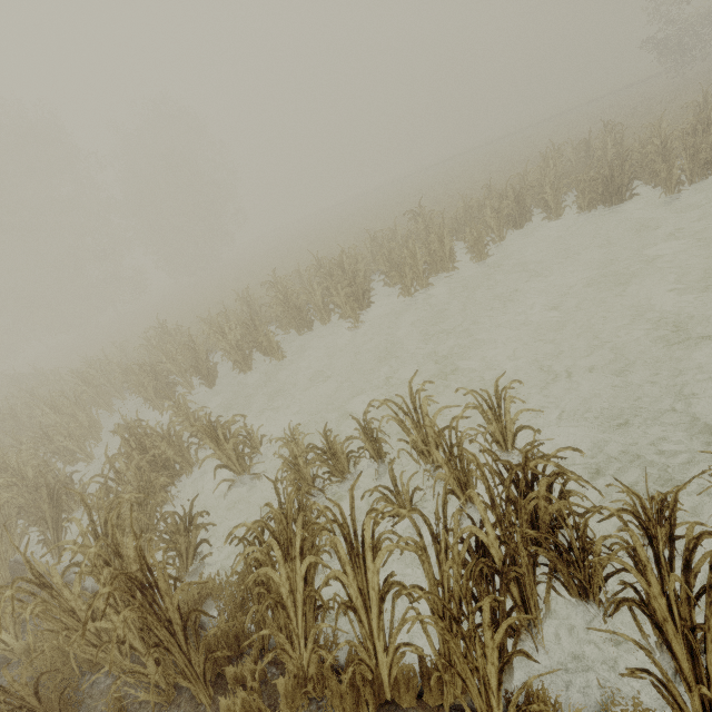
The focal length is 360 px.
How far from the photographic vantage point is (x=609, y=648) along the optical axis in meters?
3.17

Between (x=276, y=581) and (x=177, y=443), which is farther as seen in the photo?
(x=177, y=443)

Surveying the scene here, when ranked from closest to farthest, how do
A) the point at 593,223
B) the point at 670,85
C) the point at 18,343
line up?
the point at 593,223
the point at 670,85
the point at 18,343

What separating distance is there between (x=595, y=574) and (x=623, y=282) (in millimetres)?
7664

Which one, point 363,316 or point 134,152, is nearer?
point 363,316

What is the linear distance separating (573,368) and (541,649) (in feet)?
15.2

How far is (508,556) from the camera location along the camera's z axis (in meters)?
3.08

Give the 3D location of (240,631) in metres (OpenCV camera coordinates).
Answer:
(-1.21, 2.89, 3.73)

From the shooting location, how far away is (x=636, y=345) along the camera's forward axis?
20.4 ft

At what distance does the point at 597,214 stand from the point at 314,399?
10.7 m

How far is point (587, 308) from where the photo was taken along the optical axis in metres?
7.74

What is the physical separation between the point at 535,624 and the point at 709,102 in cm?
1652

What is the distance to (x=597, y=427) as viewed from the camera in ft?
16.8

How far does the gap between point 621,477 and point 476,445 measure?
1881 mm

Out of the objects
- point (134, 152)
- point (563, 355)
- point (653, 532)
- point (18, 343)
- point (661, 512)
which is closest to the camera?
point (653, 532)

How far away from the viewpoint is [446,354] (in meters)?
8.40

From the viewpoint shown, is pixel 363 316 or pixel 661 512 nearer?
pixel 661 512

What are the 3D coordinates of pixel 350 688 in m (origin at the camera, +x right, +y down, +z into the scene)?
(-0.04, 2.73, 2.92)

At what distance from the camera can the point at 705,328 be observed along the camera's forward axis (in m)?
5.94

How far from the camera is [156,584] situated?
312 cm

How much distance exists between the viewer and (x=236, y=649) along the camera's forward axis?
12.2 ft
